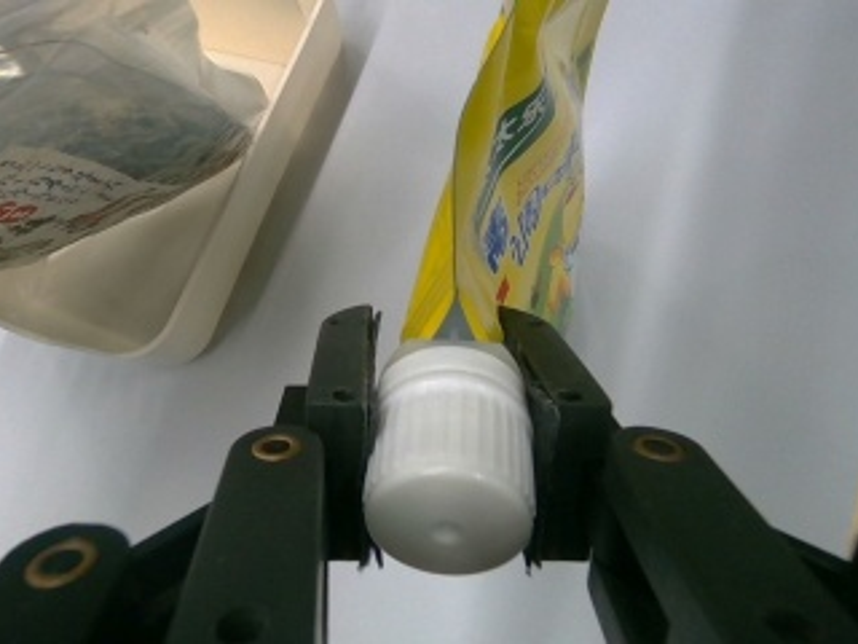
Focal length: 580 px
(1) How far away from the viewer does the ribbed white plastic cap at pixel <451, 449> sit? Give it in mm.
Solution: Around 75 millimeters.
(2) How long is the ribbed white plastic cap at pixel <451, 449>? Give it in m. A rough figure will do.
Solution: I make the ribbed white plastic cap at pixel <451, 449> about 0.03 meters.
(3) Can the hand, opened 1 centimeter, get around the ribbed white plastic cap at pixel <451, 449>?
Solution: no
